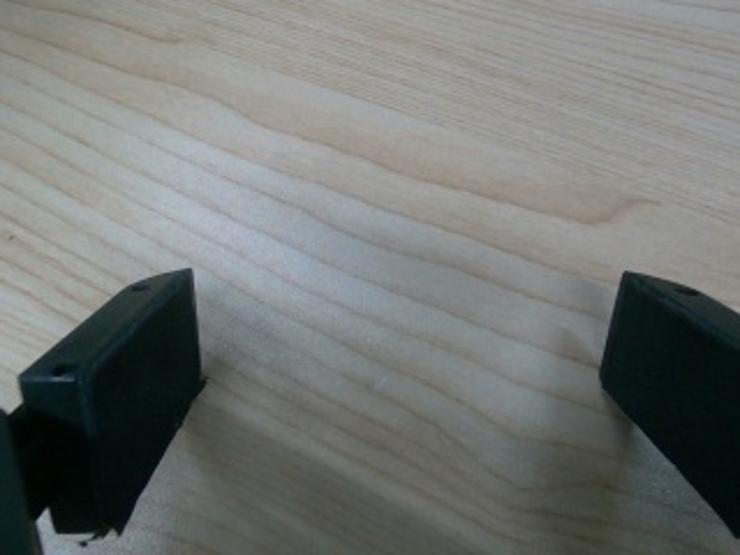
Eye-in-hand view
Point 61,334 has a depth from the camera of 4 inches.
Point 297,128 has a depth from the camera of 5 inches.
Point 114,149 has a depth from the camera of 5 inches.
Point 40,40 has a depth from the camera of 6 inches.
